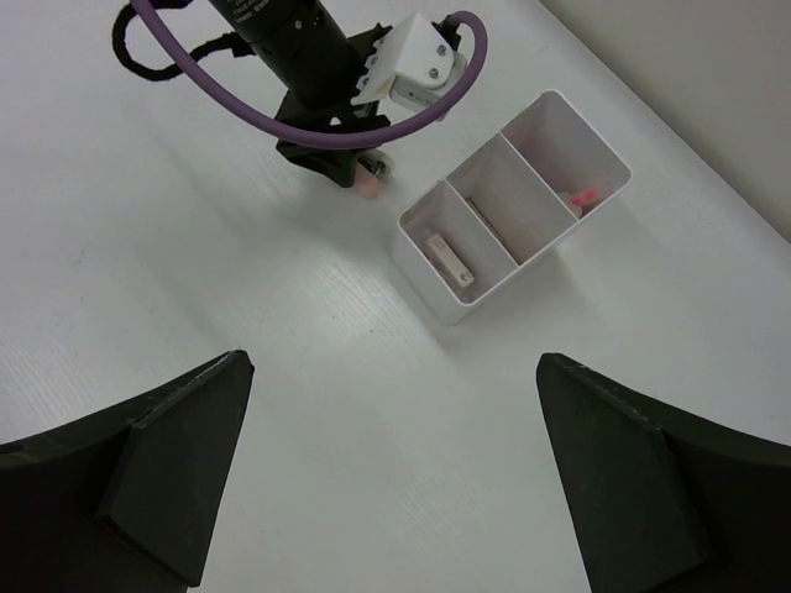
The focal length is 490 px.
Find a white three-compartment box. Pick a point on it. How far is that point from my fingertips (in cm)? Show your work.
Where the fingertips would meet: pixel (391, 362), depth: about 14.9 cm
White three-compartment box: pixel (514, 198), depth: about 40.6 cm
Forward = object depth - fingertip depth = 40.6 - 14.9 = 25.7 cm
Right of the fingertips: about 10.3 cm
Down from the fingertips: about -10.1 cm
Total distance = sqrt(forward^2 + right^2 + down^2) = sqrt(25.7^2 + 10.3^2 + (-10.1)^2) = 29.5 cm
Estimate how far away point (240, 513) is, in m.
0.38
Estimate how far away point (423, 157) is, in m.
0.49
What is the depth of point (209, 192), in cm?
45.9
